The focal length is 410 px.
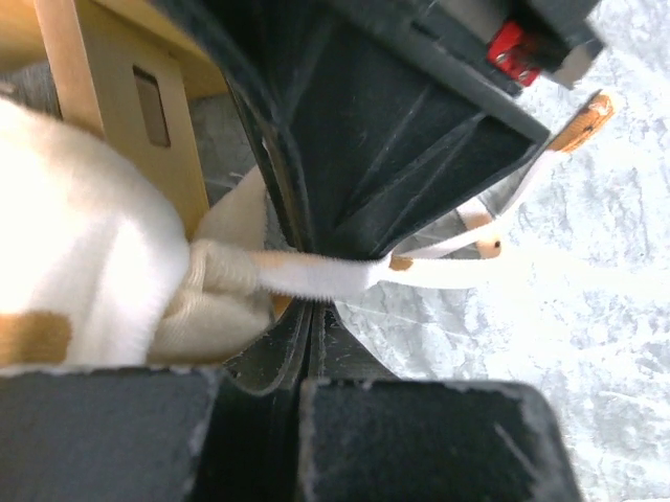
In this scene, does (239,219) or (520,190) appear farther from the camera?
(520,190)

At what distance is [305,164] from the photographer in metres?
0.09

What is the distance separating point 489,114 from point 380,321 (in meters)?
0.12

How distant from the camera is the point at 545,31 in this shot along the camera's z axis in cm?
7.9

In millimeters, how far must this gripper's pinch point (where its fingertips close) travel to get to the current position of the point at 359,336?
54

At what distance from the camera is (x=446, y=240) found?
0.590 ft

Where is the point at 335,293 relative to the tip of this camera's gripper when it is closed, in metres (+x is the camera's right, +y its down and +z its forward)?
(0.006, -0.006, -0.028)

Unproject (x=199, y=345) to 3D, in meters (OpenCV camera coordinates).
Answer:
(-0.038, 0.026, 0.115)

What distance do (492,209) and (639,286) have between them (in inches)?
2.87

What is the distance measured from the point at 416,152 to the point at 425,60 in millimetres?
27

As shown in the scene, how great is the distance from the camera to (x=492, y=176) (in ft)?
0.33

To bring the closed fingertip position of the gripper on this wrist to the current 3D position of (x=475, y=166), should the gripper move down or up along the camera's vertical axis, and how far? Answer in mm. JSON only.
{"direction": "up", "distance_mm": 39}

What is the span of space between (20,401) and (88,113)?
9.9 cm

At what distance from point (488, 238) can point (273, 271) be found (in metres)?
0.10

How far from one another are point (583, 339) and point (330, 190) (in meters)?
0.15

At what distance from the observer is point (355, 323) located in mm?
194

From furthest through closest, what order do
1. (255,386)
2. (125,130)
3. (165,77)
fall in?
1. (165,77)
2. (125,130)
3. (255,386)

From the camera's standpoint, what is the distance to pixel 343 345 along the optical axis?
0.310ft

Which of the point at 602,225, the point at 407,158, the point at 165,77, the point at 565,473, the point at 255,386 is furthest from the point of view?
the point at 602,225

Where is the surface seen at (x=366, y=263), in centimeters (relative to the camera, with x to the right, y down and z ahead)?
(1.0, 0.3, 12.3)

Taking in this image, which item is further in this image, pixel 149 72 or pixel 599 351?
pixel 599 351

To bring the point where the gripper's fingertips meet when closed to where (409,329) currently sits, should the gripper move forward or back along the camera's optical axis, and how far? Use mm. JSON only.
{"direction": "forward", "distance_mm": 43}

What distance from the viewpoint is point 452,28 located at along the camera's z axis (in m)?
0.07

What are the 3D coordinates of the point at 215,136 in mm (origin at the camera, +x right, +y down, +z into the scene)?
(-55, -55, 190)

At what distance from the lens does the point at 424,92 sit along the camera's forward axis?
0.08 meters

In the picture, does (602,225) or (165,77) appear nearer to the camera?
(165,77)

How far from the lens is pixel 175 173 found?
14.1 cm
